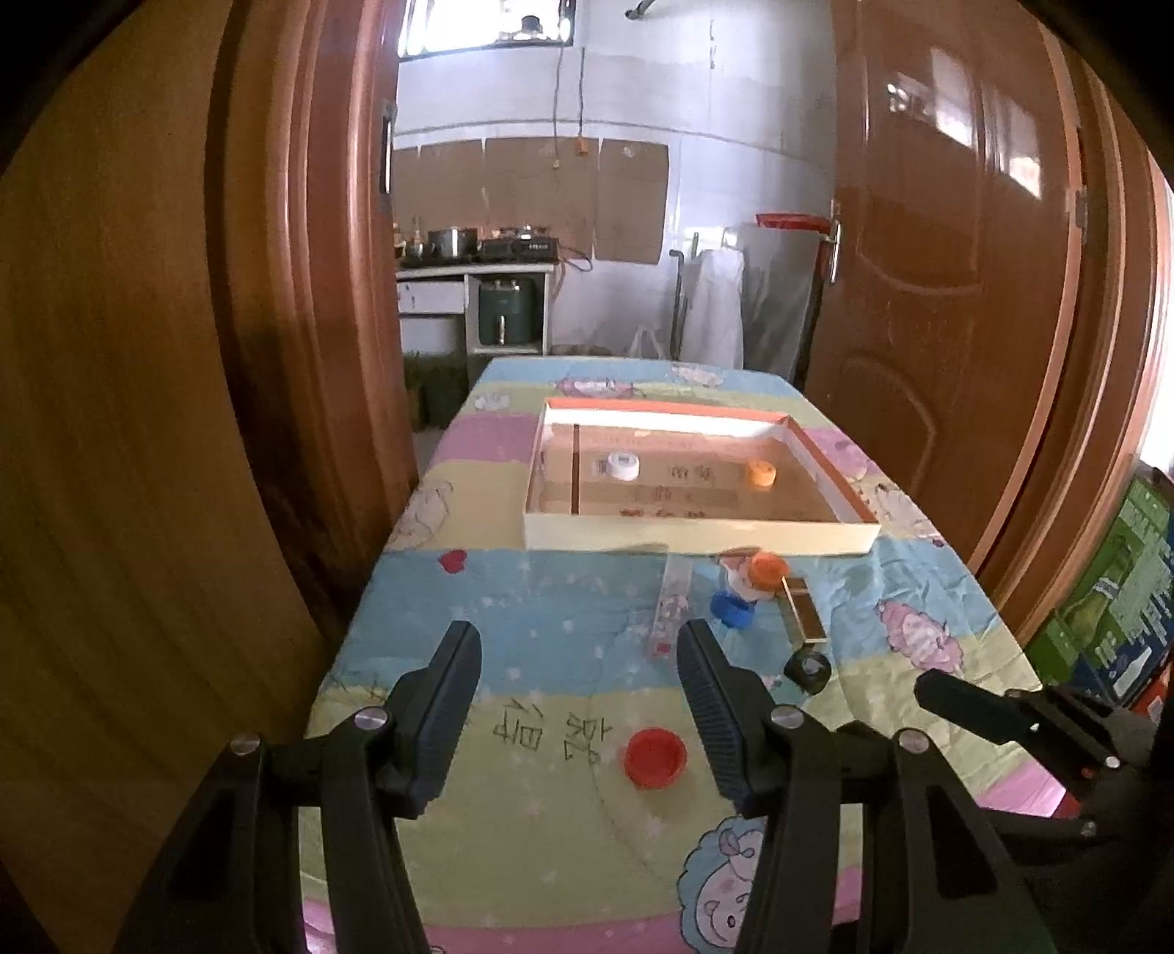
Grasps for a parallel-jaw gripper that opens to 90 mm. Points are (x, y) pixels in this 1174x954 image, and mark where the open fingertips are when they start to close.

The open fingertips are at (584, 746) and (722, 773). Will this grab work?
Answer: Yes

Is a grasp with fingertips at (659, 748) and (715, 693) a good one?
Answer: No

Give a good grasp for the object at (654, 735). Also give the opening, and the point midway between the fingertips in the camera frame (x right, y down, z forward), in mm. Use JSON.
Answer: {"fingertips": [[607, 740], [701, 778]], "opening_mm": 53, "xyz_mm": [36, 124, 199]}

